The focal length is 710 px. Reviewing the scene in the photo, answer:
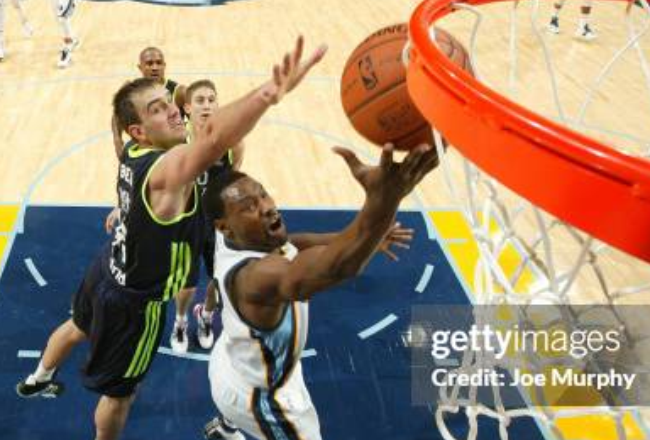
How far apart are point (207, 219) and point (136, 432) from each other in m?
1.07

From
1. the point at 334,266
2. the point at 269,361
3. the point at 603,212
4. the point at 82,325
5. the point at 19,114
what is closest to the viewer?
the point at 603,212

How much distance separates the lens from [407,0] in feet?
34.5

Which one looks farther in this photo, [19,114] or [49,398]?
[19,114]

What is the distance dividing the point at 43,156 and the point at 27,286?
190 centimetres

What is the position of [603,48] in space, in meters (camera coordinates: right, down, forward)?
(3.40, -2.10, 8.80)

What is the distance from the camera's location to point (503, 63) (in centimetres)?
803

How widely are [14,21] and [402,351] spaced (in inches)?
291

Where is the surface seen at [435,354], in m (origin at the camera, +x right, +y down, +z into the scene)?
(0.62, 0.76, 3.98)

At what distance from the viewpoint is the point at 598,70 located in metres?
8.09

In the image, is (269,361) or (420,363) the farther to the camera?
(420,363)

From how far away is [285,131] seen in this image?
21.3 feet

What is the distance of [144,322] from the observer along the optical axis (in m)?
2.88

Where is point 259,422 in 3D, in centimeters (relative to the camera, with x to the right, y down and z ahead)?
(-24, 74, 258)

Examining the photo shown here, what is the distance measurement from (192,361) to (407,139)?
2.09m

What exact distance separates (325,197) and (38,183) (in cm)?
219

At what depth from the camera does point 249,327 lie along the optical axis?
7.95 feet

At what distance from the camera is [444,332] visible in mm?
4171

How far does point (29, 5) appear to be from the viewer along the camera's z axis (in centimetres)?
967

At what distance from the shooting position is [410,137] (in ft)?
7.43

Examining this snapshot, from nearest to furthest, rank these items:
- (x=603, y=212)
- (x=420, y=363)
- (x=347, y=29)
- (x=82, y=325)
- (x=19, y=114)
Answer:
(x=603, y=212)
(x=82, y=325)
(x=420, y=363)
(x=19, y=114)
(x=347, y=29)

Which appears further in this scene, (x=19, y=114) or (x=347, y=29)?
(x=347, y=29)

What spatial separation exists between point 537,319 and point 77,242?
295cm
